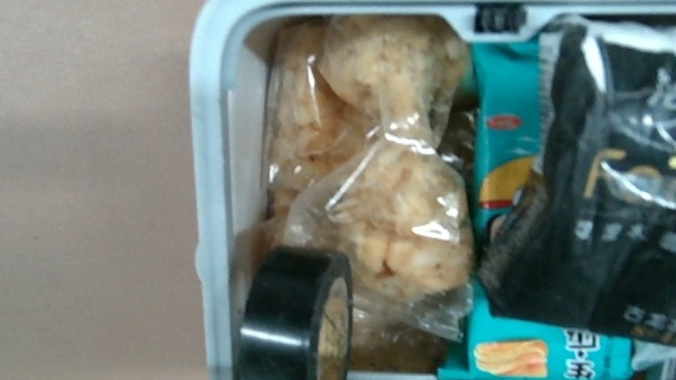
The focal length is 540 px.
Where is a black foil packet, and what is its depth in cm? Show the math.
Position in the image: (623, 215)
Edge pixels: (598, 333), (654, 16)
Size in pixels = √((654 - 598)² + (333 - 16)²) = 322 px
Actual size ≈ 7.5 cm
Distance = focal length · actual size / size in pixels = 540 · 7.5 / 322 = 12.6 cm
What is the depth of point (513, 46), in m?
0.14
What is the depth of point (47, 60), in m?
0.26
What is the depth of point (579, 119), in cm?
11.2
